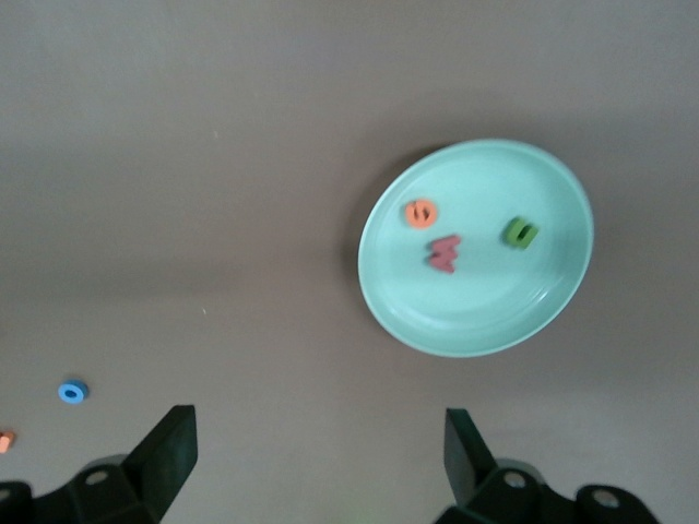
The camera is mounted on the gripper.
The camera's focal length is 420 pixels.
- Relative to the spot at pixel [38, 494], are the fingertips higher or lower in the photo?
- Higher
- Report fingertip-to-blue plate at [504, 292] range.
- Roughly 28.2 cm
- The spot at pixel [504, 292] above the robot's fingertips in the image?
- Yes
